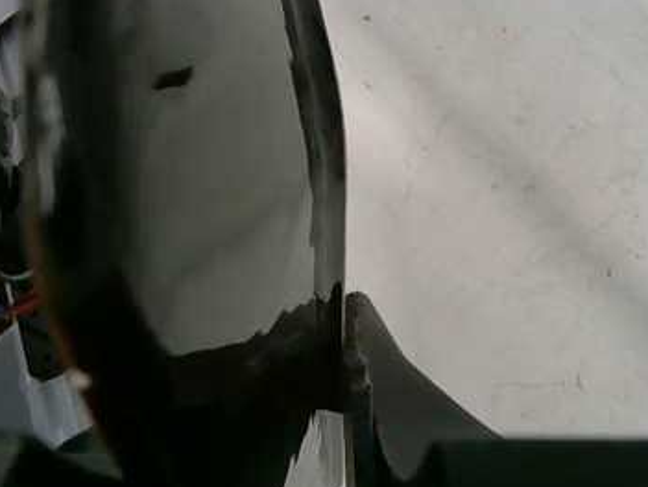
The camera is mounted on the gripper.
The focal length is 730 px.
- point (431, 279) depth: 0.386 meters
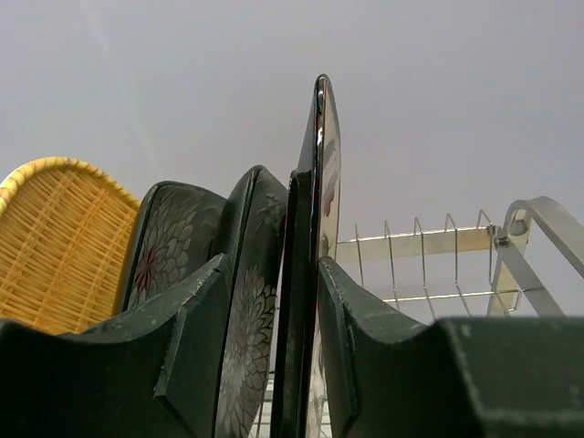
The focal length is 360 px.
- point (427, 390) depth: 0.040 meters
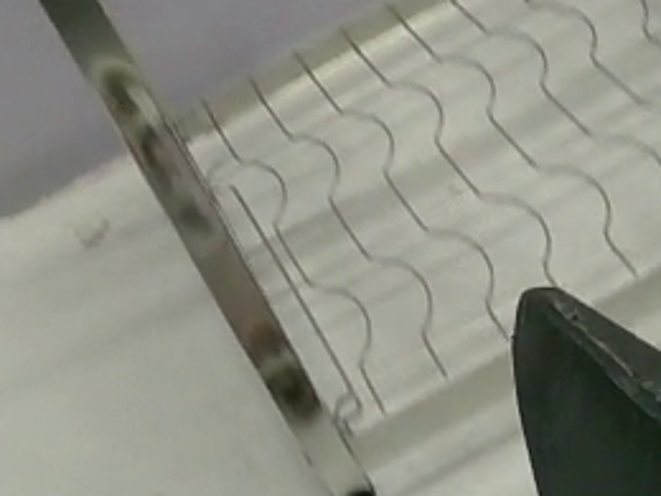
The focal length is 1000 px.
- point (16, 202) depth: 0.780 meters
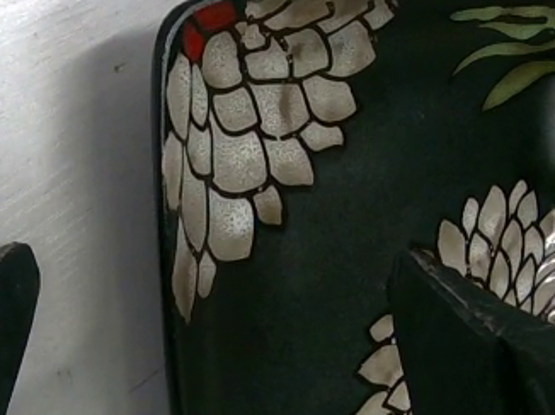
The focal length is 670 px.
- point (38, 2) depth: 0.145 meters
